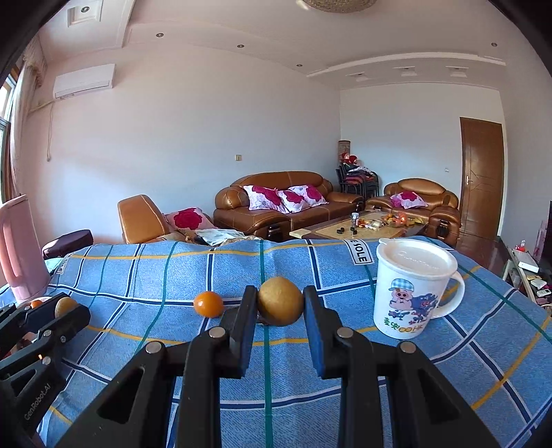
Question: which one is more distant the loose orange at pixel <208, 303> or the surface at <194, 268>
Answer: surface at <194, 268>

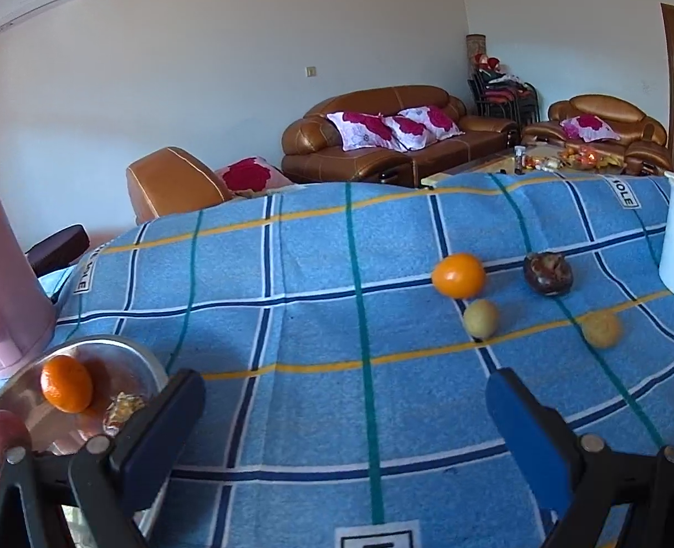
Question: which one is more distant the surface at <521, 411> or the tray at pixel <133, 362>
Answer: tray at pixel <133, 362>

